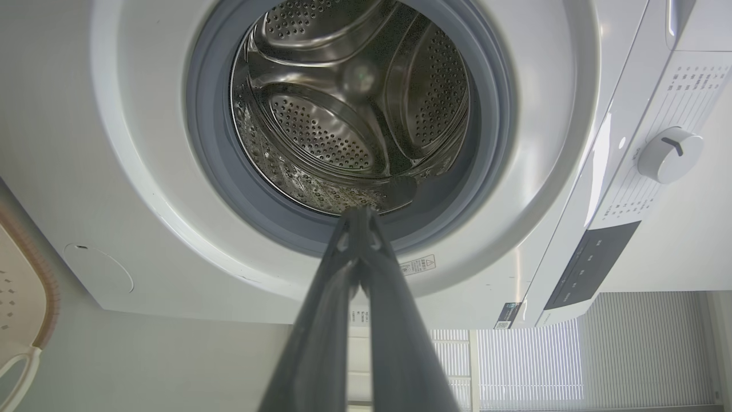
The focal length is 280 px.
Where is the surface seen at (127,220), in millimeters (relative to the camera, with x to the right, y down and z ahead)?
(-300, 29, 351)

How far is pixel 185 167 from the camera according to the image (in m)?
0.33

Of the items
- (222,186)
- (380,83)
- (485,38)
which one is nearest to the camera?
(485,38)

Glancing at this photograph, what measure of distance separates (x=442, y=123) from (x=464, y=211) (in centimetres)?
37.6

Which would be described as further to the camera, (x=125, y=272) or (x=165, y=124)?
(x=125, y=272)

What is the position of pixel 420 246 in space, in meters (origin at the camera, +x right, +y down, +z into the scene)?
(0.075, 0.065, 0.371)

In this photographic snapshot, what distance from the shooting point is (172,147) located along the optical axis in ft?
1.03

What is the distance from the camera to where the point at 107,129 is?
28.5 cm

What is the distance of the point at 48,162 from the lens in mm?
312

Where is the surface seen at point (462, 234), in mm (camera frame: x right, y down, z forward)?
(126, 47, 358)

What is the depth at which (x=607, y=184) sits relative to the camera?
298 millimetres

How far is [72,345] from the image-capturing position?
44.9cm

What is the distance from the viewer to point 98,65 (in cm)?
25.3

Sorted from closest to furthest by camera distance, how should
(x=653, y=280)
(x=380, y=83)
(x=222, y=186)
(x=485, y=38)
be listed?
(x=485, y=38)
(x=222, y=186)
(x=653, y=280)
(x=380, y=83)

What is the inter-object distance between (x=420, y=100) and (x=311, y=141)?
276 mm

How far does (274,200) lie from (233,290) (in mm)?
149

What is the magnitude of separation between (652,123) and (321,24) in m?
0.56

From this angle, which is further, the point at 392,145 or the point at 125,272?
the point at 392,145

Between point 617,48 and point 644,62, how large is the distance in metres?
0.03

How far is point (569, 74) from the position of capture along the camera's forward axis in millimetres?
251

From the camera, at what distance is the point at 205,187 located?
34.2 centimetres

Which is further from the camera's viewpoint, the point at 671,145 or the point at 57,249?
the point at 57,249

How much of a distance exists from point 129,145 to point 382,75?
0.48m
